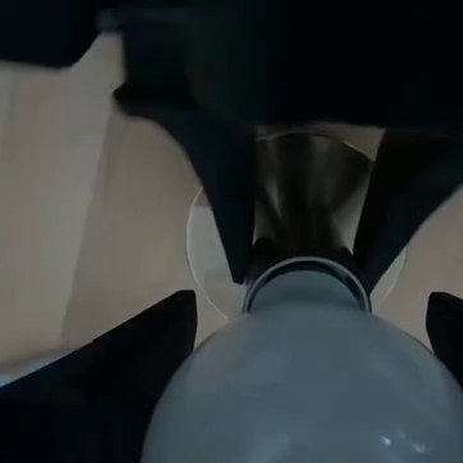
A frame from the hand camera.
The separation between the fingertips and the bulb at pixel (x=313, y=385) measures 48 mm.
